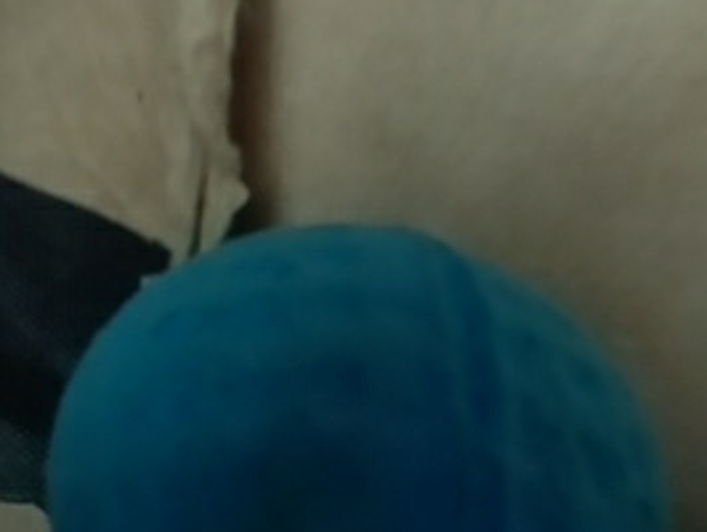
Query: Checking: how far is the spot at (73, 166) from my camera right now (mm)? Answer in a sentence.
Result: Along the camera's viewing axis, the spot at (73, 166) is 67 mm out.
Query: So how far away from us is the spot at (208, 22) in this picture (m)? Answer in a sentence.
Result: The estimated depth of the spot at (208, 22) from the camera is 0.064 m.
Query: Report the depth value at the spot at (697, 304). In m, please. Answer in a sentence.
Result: The spot at (697, 304) is at a depth of 0.060 m.
